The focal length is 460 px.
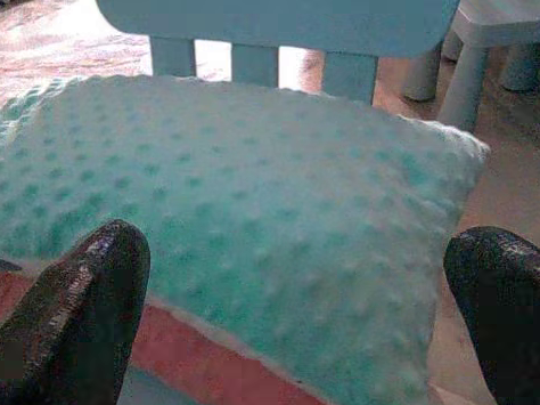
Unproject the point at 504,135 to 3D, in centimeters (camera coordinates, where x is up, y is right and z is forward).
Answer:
(15.1, 53.1, 106.1)

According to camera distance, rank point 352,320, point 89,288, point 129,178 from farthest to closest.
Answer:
point 129,178, point 352,320, point 89,288

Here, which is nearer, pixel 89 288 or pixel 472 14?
pixel 89 288

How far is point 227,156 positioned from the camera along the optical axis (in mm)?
282

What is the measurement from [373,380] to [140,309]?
14.3cm

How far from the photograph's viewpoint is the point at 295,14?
409 millimetres

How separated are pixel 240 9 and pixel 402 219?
0.272 metres

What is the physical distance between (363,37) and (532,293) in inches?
14.21

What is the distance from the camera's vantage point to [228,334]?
0.236 m

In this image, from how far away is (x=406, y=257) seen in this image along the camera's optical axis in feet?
0.770

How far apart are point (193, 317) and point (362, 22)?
0.934 ft

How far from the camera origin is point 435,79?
1.194 metres

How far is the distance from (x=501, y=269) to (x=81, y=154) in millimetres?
281

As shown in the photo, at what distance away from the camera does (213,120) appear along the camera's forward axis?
0.327 metres

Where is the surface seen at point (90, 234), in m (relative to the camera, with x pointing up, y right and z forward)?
(-0.006, -0.034, 0.088)

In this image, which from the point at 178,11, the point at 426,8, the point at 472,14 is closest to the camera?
the point at 426,8

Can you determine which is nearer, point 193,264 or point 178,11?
point 193,264

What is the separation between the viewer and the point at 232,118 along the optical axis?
1.087 ft

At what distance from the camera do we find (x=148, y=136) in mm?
309

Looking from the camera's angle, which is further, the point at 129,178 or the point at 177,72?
the point at 177,72

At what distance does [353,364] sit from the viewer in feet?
0.689

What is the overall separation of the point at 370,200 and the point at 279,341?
0.092 metres

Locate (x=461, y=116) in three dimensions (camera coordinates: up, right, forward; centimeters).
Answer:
(17.5, 39.5, 96.5)
